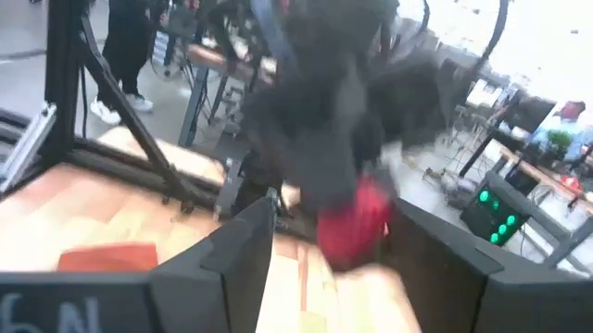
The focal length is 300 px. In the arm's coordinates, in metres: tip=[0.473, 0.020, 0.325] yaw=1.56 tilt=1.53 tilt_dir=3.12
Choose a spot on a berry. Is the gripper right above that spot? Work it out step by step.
Berry: pixel (357, 222)
Spot straight below the gripper: (326, 216)
Offset right in the image ≈ 0.008 m
Offset up in the image ≈ -0.007 m
Image right, in the arm's axes = (cos(yaw), sin(yaw)) = (cos(1.56), sin(1.56)) = (0.011, 1.000)
Image up, in the arm's axes = (-sin(yaw), cos(yaw)) = (-1.000, 0.011)
Move = offset right × image right + offset up × image up = 0.008 × (0.011, 1.000) + (-0.007) × (-1.000, 0.011) = (0.007, 0.008) m
Target = tip + move = (0.473, 0.020) + (0.007, 0.008) = (0.480, 0.028) m
Distance to move = √(0.007² + 0.008²) = 0.011 m
Lined up (within 0.02 m)? 0.011 < 0.02, so yes
